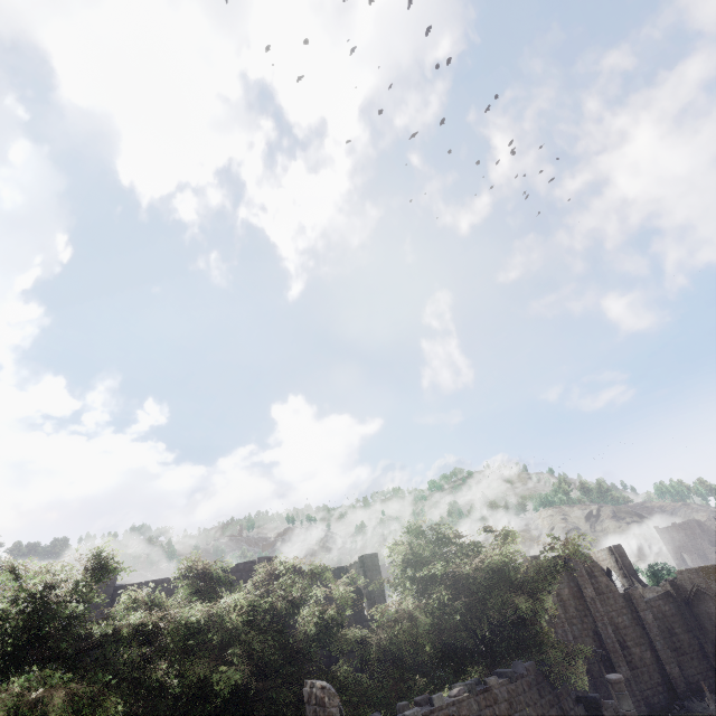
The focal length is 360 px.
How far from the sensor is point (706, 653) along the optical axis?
33.7 m

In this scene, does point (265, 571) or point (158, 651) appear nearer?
point (158, 651)

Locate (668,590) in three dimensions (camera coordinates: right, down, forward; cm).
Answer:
(3203, 2395, 3694)

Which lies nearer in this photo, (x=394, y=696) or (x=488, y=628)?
(x=394, y=696)

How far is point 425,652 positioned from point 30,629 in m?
15.9

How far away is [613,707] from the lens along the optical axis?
16.4 meters

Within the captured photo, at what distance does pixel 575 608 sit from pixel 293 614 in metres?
32.4

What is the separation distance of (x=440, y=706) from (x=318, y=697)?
474 cm

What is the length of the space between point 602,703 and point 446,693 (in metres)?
7.84

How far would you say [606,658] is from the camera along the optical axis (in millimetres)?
32594

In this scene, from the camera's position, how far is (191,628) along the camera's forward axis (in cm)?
1222

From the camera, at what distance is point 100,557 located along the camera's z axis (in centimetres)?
1208

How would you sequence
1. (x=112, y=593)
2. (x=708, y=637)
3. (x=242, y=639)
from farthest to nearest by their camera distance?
(x=708, y=637) > (x=112, y=593) > (x=242, y=639)

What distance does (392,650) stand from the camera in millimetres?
18406

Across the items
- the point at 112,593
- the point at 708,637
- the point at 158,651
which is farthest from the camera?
the point at 708,637

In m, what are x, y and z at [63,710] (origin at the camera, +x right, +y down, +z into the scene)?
(-6.48, 7.76, 7.87)

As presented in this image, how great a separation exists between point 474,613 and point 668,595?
1332 inches

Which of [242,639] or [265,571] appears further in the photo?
[265,571]

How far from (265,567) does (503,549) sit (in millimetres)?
12074

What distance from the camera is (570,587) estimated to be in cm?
3562

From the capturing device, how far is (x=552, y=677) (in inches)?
597

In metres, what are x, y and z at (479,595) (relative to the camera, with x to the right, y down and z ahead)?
(5.56, 10.89, 16.41)

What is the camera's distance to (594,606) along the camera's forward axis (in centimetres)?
3459
